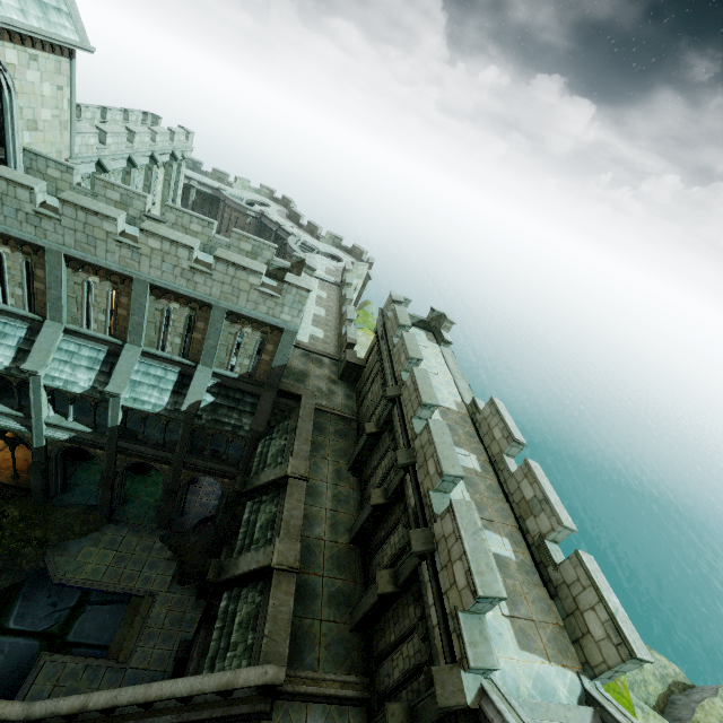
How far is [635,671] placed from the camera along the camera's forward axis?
45.9 feet

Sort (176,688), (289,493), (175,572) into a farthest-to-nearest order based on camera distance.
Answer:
1. (175,572)
2. (289,493)
3. (176,688)

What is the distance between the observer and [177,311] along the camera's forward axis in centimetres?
1597

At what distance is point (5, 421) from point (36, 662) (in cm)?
1049

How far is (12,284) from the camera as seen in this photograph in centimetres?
1503

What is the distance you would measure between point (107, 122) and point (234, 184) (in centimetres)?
2508

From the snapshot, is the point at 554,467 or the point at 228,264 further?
the point at 554,467

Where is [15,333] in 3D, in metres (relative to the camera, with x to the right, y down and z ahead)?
(-15.12, -1.21, 15.78)

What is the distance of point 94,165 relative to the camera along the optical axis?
66.1 feet

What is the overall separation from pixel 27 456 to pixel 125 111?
25.7 meters

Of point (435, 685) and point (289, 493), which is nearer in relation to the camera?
point (435, 685)

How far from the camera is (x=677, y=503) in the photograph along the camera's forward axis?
79.4m

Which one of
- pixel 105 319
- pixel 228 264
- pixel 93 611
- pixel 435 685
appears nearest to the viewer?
pixel 435 685

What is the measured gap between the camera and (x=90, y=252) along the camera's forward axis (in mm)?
14273

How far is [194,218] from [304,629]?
56.0 feet

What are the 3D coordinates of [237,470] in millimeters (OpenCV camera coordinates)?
(-6576, 5796, 19219)

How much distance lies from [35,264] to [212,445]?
11662 millimetres

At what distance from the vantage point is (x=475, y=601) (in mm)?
7297

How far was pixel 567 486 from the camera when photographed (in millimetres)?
65250

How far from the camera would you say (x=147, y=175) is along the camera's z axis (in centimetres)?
2639

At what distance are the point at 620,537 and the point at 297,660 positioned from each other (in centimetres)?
6557

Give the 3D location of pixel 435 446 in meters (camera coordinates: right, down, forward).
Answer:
(2.15, 2.48, 10.50)

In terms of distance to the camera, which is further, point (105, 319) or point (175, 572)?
point (175, 572)
